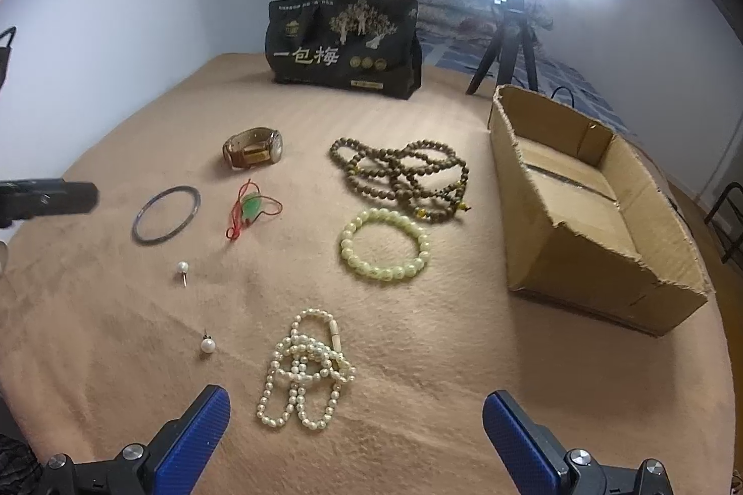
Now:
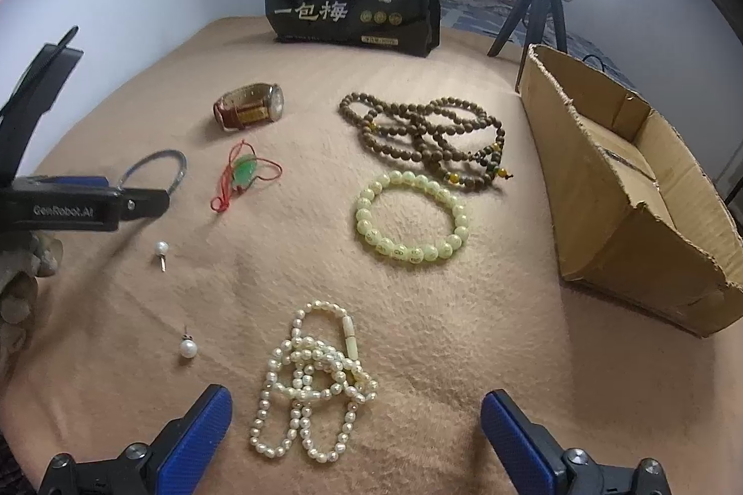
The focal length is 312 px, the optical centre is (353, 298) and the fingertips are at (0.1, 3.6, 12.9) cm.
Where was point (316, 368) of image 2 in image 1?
[309, 358]
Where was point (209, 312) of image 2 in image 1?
[224, 318]
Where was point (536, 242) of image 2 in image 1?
[489, 262]
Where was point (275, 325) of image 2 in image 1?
[277, 327]
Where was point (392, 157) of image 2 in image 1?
[371, 196]
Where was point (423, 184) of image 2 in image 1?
[395, 219]
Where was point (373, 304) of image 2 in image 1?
[352, 311]
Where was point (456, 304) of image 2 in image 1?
[418, 311]
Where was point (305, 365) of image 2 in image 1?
[301, 356]
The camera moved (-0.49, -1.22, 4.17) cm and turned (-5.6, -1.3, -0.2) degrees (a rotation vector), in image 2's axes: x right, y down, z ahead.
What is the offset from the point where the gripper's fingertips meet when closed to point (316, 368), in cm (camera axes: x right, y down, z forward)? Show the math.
Same point in image 1: (309, 358)
Lens distortion: small
Without the rotation = (309, 358) rotated by (5.6, 1.3, 0.2) degrees = (317, 327)
Disparity in y = 327 - 368 = -41 px
Pixels from centre = 327 - 298 = 29 px
Depth = (focal length * move down - pixels from centre * move ahead) / disparity = (312 * (-1.22) - 29 * 4.17) / (-41) = (-380.64 - 120.93) / (-41) = -501.57 / (-41) = 12.2 cm
Right of the camera = (x - centre x) * depth / focal length = (316 - 353) * 12.2 / 312 = -1.4 cm
Down from the camera = (y - centre y) * depth / focal length = (368 - 298) * 12.2 / 312 = 2.7 cm
Offset = (right, down, depth) - fingertips = (-1.4, 2.7, 12.2) - (0.1, 3.6, 12.9) = (-1.5, -0.9, -0.7) cm
Between the fingers? yes
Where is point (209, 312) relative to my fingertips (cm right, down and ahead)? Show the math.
Same point in image 1: (224, 318)
Lens distortion: small
Without the rotation = (224, 318) rotated by (5.6, 1.3, 0.2) degrees = (232, 287)
Disparity in y = 287 - 312 = -25 px
Pixels from centre = 287 - 298 = -11 px
Depth = (focal length * move down - pixels from centre * move ahead) / disparity = (312 * (-1.22) - (-11) * 4.17) / (-25) = (-380.64 - (-45.87)) / (-25) = -334.77 / (-25) = 13.4 cm
Right of the camera: about -6.7 cm
Down from the camera: about 0.7 cm
Offset = (right, down, depth) - fingertips = (-6.7, 0.7, 13.4) - (0.1, 3.6, 12.9) = (-6.8, -2.9, 0.5) cm
Between the fingers? no
